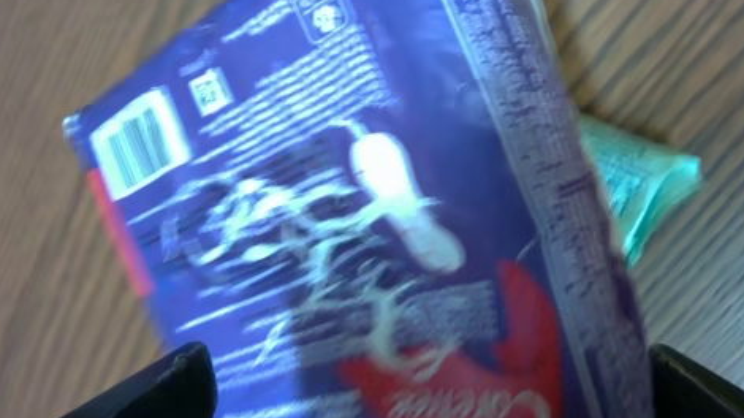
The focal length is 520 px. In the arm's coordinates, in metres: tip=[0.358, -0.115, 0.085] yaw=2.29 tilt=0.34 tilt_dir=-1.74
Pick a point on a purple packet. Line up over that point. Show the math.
Purple packet: at (342, 179)
Where the gripper would land: (442, 327)
Gap right in the picture ≈ -0.026 m
Gap up in the picture ≈ 0.031 m
Picture right, in the arm's axes = (cos(yaw), sin(yaw)) = (cos(2.29), sin(2.29)) = (-0.659, 0.752)
Picture up, in the arm's axes = (-sin(yaw), cos(yaw)) = (-0.752, -0.659)
Move = gap right × picture right + gap up × picture up = -0.026 × (-0.659, 0.752) + 0.031 × (-0.752, -0.659) = (-0.006, -0.040) m
Goal = tip + move = (0.358, -0.115) + (-0.006, -0.040) = (0.352, -0.155) m
Distance to move = √((-0.006)² + (-0.040)²) = 0.040 m
Lined up already (within 0.02 m)? 0.040 ≥ 0.02, so no
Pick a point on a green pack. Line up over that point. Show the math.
Green pack: at (648, 173)
Where the gripper would land: (442, 327)
Gap right in the picture ≈ 0.053 m
Gap up in the picture ≈ 0.028 m
Picture right, in the arm's axes = (cos(yaw), sin(yaw)) = (cos(2.29), sin(2.29)) = (-0.659, 0.752)
Picture up, in the arm's axes = (-sin(yaw), cos(yaw)) = (-0.752, -0.659)
Move = gap right × picture right + gap up × picture up = 0.053 × (-0.659, 0.752) + 0.028 × (-0.752, -0.659) = (-0.056, 0.021) m
Goal = tip + move = (0.358, -0.115) + (-0.056, 0.021) = (0.302, -0.094) m
Distance to move = √((-0.056)² + 0.021²) = 0.060 m
Lined up already (within 0.02 m)? 0.060 ≥ 0.02, so no
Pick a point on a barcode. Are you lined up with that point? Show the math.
Barcode: at (149, 152)
Where the gripper would land: (442, 327)
Gap right in the picture ≈ -0.092 m
Gap up in the picture ≈ 0.034 m
Picture right, in the arm's axes = (cos(yaw), sin(yaw)) = (cos(2.29), sin(2.29)) = (-0.659, 0.752)
Picture up, in the arm's axes = (-sin(yaw), cos(yaw)) = (-0.752, -0.659)
Move = gap right × picture right + gap up × picture up = -0.092 × (-0.659, 0.752) + 0.034 × (-0.752, -0.659) = (0.035, -0.092) m
Goal = tip + move = (0.358, -0.115) + (0.035, -0.092) = (0.393, -0.207) m
Distance to move = √(0.035² + (-0.092)²) = 0.098 m
Lined up (within 0.02 m)? 0.098 ≥ 0.02, so no
